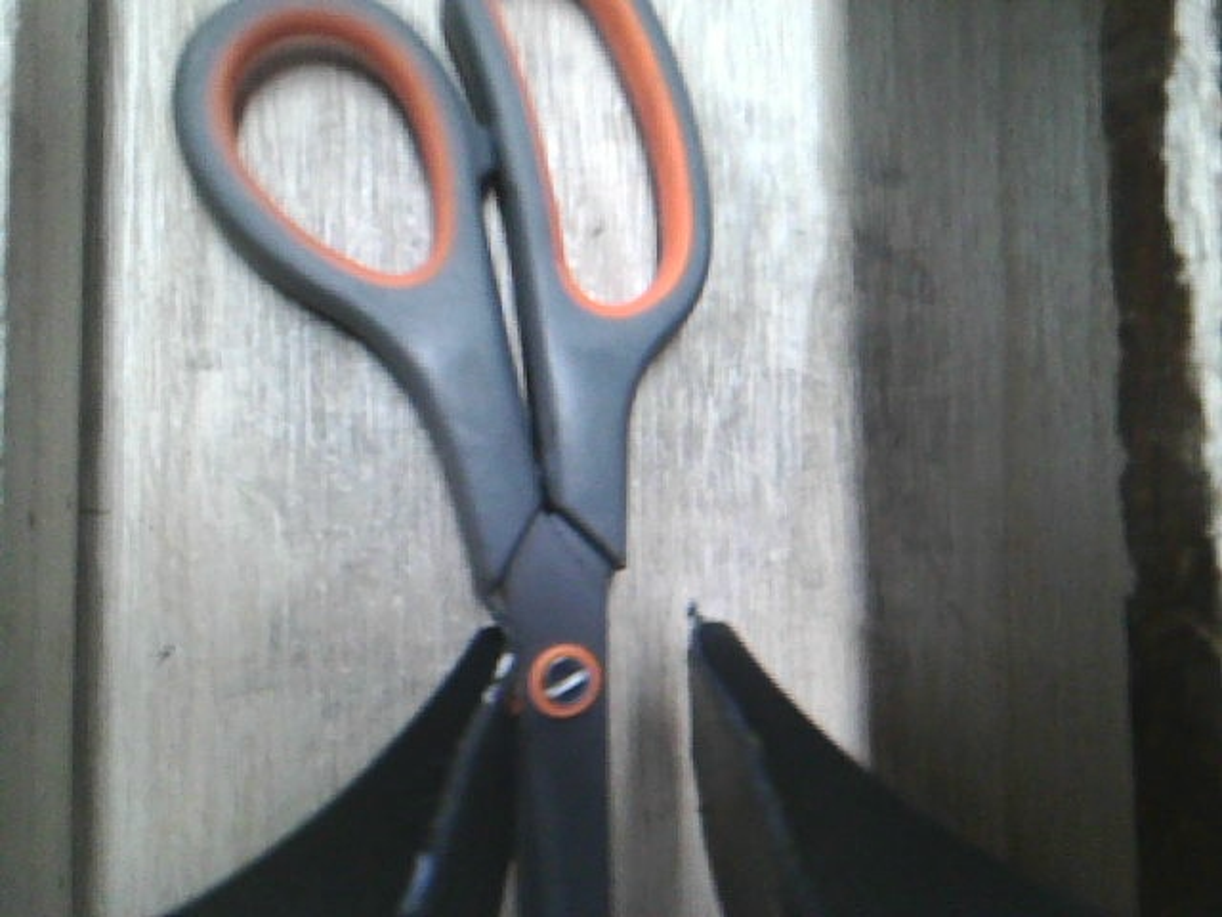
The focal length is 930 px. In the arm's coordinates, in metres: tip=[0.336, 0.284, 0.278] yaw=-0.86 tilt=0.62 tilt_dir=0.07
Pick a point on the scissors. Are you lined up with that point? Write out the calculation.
Scissors: pixel (543, 480)
Going straight down, the gripper lands at: (568, 676)
Error right in the picture ~ -0.001 m
Error up in the picture ~ 0.029 m
Picture right, in the arm's axes = (cos(yaw), sin(yaw)) = (cos(-0.86), sin(-0.86)) = (0.652, -0.758)
Picture up, in the arm's axes = (-sin(yaw), cos(yaw)) = (0.758, 0.652)
Move = error right * picture right + error up * picture up = -0.001 * (0.652, -0.758) + 0.029 * (0.758, 0.652) = (0.021, 0.020) m
Goal = tip + move = (0.336, 0.284) + (0.021, 0.020) = (0.357, 0.304) m
Length of the move = sqrt(0.021**2 + 0.020**2) = 0.029 m
Lined up (within 0.02 m)? 0.029 >= 0.02, so no
